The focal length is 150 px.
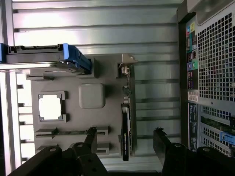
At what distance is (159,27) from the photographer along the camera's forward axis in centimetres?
30.2

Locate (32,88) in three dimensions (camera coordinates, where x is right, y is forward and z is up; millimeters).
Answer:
(-178, 301, 3)

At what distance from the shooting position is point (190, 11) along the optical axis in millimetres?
244

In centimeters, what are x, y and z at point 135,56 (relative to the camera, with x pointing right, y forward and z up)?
(4.0, 30.6, 7.0)

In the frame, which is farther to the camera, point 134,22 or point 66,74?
point 134,22

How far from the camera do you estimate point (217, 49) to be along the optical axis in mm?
206

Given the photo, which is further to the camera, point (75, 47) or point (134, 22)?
point (134, 22)

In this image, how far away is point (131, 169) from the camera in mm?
314

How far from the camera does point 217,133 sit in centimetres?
23.5

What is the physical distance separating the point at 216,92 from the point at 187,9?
6.02 inches

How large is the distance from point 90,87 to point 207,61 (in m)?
0.192

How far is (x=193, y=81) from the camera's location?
267 mm

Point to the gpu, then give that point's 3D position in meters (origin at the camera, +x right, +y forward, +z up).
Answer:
(126, 126), at (0.014, 0.229, -0.058)

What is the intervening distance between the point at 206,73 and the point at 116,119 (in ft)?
0.611

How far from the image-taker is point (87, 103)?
0.163 m

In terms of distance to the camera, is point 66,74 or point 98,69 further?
point 98,69

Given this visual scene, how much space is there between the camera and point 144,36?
0.304 m

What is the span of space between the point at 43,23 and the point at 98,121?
0.787 feet
